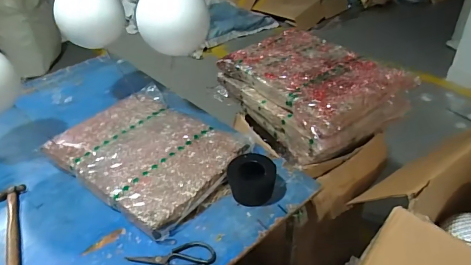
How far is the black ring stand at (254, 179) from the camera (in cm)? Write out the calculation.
Opposite edges: (251, 152), (251, 206)
Actual size ≈ 13.1 cm
Size in pixels = 206 - 152 = 54 px
Focal length ≈ 360 px
Distance = focal length × actual size / size in pixels = 360 × 13.1 / 54 = 87.3 cm
